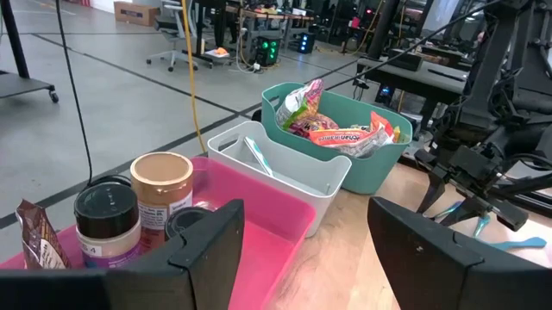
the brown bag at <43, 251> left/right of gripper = Left.
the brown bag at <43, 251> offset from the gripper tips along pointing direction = 2.1 in.
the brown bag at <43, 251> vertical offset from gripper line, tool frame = 2.5 in down.
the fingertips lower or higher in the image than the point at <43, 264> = Higher.
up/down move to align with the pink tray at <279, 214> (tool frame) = 5.5 in down.
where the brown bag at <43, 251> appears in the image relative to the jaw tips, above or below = Below.
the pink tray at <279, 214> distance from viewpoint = 14.4 in.
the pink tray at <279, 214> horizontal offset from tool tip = 0.4 in to the left.
